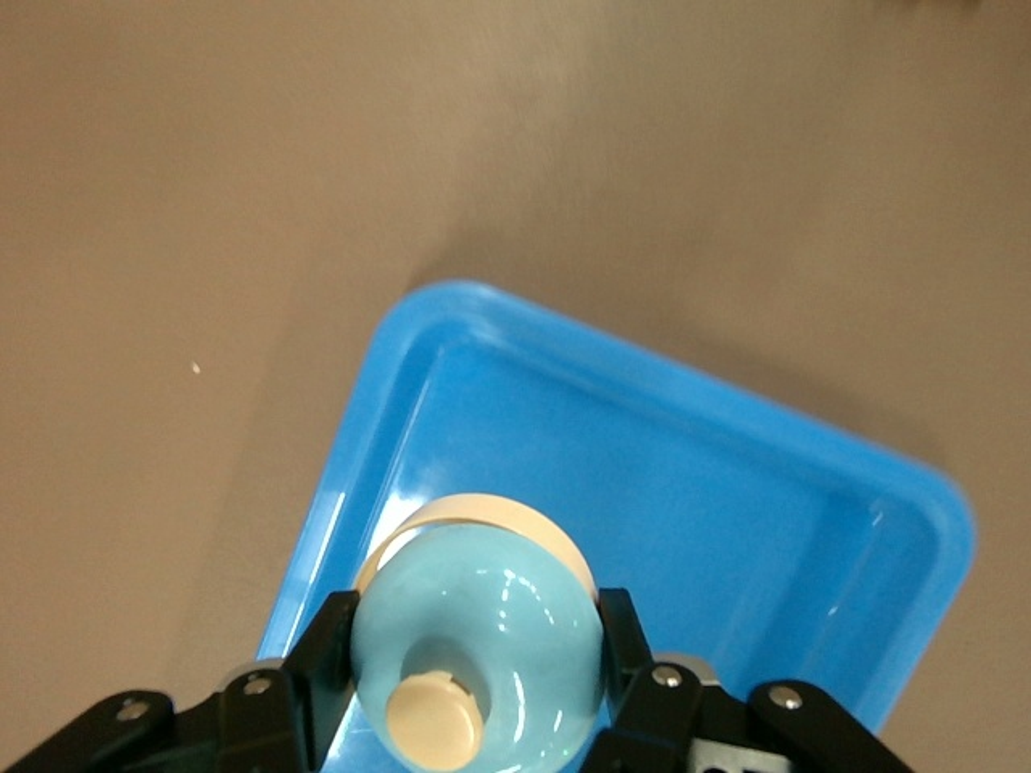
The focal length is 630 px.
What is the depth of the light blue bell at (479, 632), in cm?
13.4
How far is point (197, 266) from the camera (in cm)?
26.2
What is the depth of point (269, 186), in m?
0.26
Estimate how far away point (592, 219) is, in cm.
26.2
